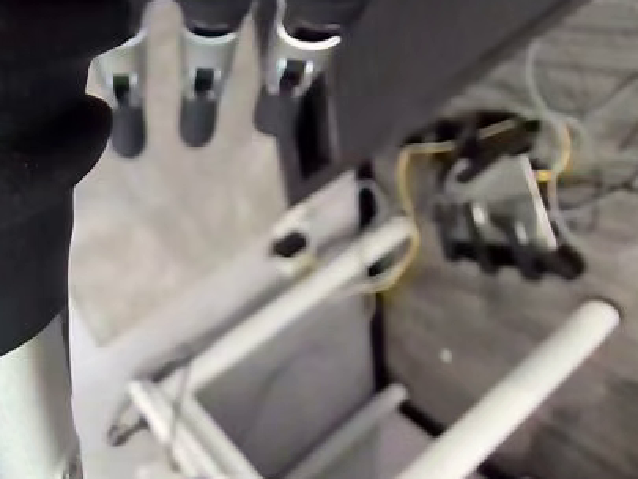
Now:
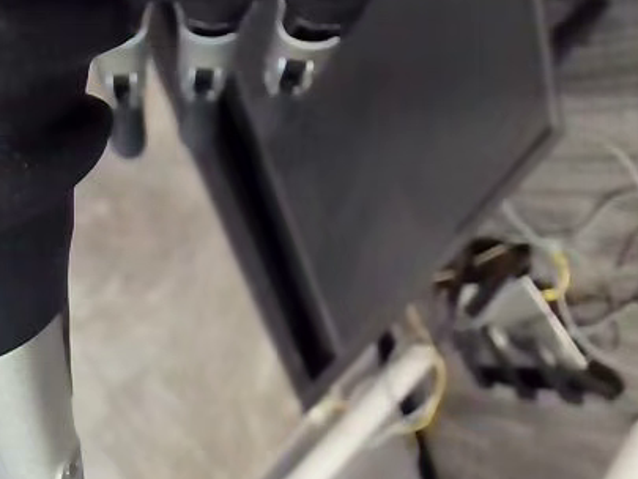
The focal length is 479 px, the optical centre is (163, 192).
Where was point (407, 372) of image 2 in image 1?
[381, 240]
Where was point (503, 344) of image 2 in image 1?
[481, 220]
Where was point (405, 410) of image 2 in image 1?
[372, 272]
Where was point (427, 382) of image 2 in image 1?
[399, 250]
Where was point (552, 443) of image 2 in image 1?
[500, 315]
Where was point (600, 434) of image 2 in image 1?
[547, 311]
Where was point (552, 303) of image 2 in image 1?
[542, 184]
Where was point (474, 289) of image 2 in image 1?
[467, 164]
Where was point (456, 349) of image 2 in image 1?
[434, 222]
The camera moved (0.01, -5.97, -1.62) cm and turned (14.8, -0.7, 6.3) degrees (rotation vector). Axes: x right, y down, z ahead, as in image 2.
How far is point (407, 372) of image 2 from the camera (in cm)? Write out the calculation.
Same point in image 1: (381, 240)
Lens distortion: small
Corrected for the turn = (381, 240) rotated by (-14.8, 0.7, -6.3) degrees = (412, 345)
Disparity in y = 345 - 372 = -27 px
Pixels from centre = 345 - 192 = 153 px
Depth = (focal length × move down - pixels from centre × move ahead) / disparity = (479 × (-5.97) - 153 × (-1.62)) / (-27) = (-2859.63 - (-247.86)) / (-27) = -2611.77 / (-27) = 96.7 cm
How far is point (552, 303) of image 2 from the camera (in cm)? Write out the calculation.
Same point in image 1: (542, 184)
Lens distortion: small
Corrected for the turn = (542, 184) rotated by (-14.8, 0.7, -6.3) degrees = (562, 266)
Disparity in y = 266 - 303 = -37 px
Pixels from centre = 266 - 192 = 74 px
Depth = (focal length × move down - pixels from centre × move ahead) / disparity = (479 × (-5.97) - 74 × (-1.62)) / (-37) = (-2859.63 - (-119.88)) / (-37) = -2739.75 / (-37) = 74.0 cm
